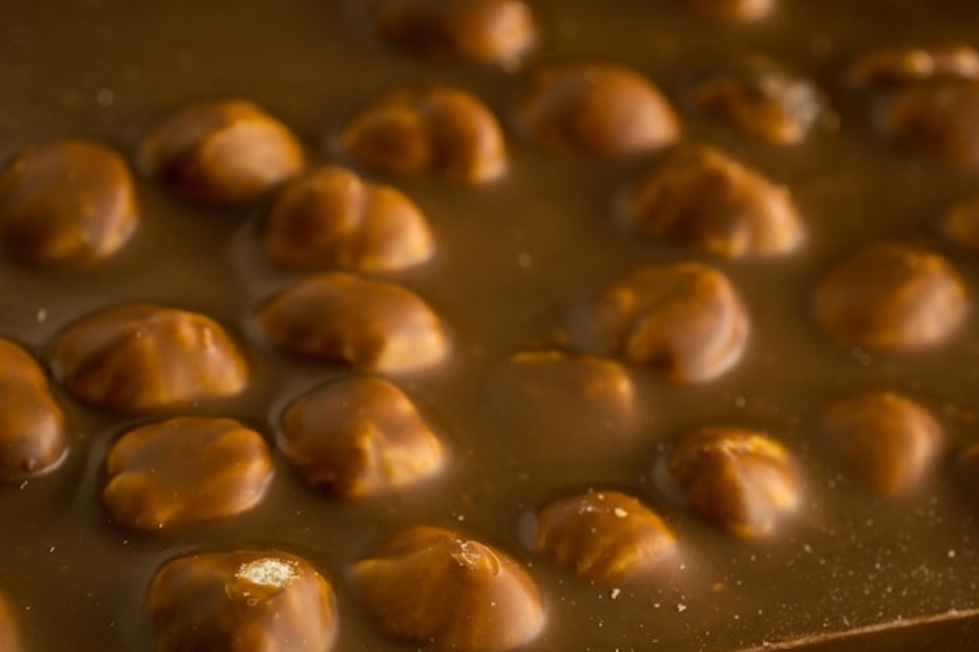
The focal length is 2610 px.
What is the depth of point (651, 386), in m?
0.225
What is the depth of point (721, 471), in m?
0.215
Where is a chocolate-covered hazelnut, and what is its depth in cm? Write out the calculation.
Location: (147, 358)
Edge pixels: (52, 357), (246, 363)
Span in the image = sqrt((246 - 52)^2 + (363 - 357)^2) = 194 px
Actual span ≈ 1.6 cm
Depth = focal length * actual span / span in the image = 2610 * 1.6 / 194 = 21.5 cm
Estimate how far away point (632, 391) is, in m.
0.224
